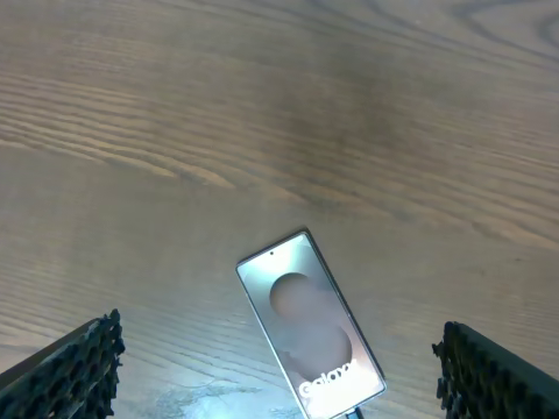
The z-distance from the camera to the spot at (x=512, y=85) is 40 centimeters.
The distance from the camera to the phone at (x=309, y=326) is 35 centimeters.
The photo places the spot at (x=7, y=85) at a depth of 41 centimeters.
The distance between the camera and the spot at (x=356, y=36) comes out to 42 centimeters.
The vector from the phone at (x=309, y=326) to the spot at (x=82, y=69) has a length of 36 centimeters.
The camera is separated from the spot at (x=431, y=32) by 42 centimeters.
